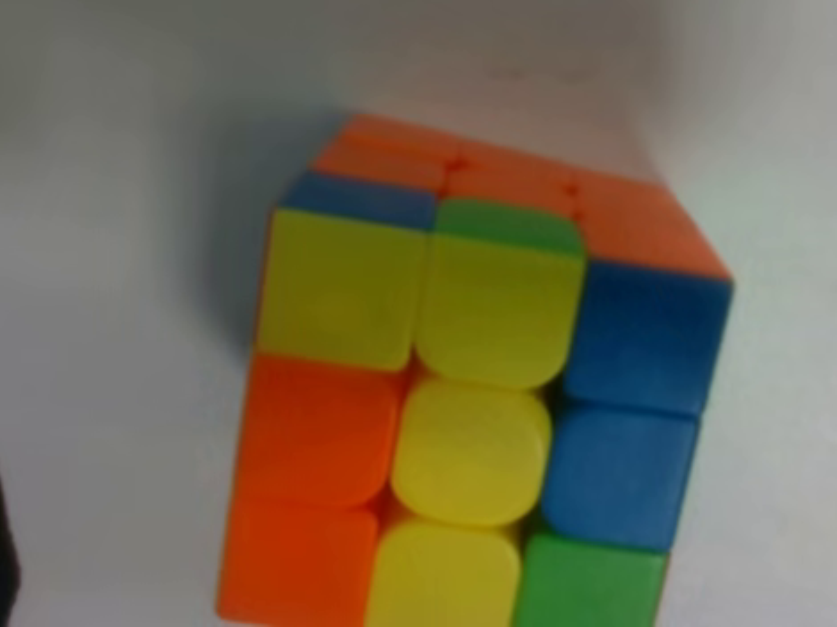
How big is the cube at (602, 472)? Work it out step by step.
Actual size ≈ 1.8 cm
Edges: (550, 462), (685, 489)
Size in the image = √((685 - 550)² + (489 - 462)²) = 138 px
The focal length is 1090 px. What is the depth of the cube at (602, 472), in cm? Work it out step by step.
Distance = focal length · actual size / size in the image = 1090 · 1.8 / 138 = 14.2 cm
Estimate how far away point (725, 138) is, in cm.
19.4
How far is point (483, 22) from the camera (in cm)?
18.7
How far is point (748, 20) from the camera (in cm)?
18.9
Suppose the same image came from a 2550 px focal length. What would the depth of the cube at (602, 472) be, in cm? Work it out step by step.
Distance = focal length · actual size / size in the image = 2550 · 1.8 / 138 = 33.3 cm
